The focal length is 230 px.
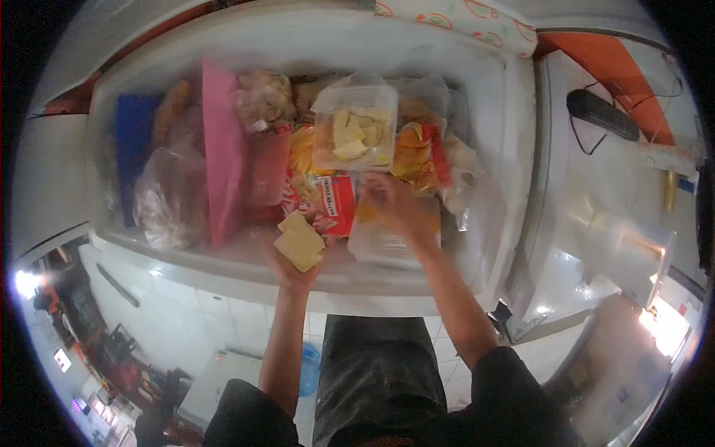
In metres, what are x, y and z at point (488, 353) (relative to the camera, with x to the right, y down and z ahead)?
(0.196, 0.212, 0.275)

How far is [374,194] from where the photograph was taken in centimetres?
37.5

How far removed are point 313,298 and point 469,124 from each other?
57.2 centimetres

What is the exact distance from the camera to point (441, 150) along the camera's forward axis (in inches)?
18.92

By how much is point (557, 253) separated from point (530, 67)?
1.401 ft

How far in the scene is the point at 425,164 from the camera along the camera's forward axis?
495 mm

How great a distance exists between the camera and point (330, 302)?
1.540 ft

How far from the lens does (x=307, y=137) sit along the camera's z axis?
519 millimetres

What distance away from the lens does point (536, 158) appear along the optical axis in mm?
393

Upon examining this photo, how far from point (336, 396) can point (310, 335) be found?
3.697ft

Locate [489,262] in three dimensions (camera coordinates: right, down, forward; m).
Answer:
(0.284, 0.100, 0.454)

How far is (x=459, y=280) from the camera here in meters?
0.336

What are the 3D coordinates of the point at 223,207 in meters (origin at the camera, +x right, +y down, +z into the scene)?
(-0.346, -0.025, 0.491)

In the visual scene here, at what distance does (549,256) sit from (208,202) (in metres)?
0.787

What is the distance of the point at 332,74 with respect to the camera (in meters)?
0.579

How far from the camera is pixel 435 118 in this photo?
47.9cm

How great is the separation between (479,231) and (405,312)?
248 millimetres

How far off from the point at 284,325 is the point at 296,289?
0.069 meters

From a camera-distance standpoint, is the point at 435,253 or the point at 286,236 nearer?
the point at 435,253
